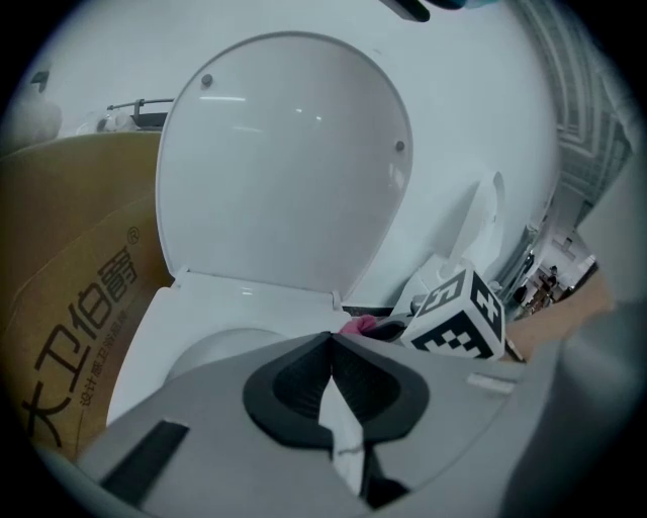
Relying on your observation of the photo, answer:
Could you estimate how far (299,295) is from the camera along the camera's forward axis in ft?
0.93

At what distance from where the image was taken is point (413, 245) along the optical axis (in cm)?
64.9

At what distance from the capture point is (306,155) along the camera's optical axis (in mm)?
176

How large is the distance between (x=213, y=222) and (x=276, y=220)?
0.09 metres

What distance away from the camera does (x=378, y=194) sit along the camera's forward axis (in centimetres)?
21.9

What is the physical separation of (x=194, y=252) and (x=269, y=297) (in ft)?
0.49

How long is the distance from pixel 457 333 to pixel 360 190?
0.21 m

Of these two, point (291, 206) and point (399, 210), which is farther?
point (399, 210)

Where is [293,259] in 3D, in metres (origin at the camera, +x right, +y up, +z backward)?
(-0.052, -0.001, -0.255)

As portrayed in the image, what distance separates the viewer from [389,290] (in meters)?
0.81

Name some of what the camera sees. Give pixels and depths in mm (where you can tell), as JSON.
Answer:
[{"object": "pink cloth", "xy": [359, 325], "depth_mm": 232}, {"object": "lid", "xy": [283, 172], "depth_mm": 181}, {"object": "cardboard box", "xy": [71, 304]}]

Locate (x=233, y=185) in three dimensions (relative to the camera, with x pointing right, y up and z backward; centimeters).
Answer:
(-12.2, 9.7, -17.4)

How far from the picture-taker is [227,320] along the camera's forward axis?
0.676 ft

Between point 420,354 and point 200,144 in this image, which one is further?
point 200,144

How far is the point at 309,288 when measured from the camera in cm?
30.0

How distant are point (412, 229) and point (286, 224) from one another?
1.905 feet

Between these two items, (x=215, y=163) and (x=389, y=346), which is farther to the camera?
(x=215, y=163)

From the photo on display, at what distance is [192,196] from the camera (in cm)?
16.4
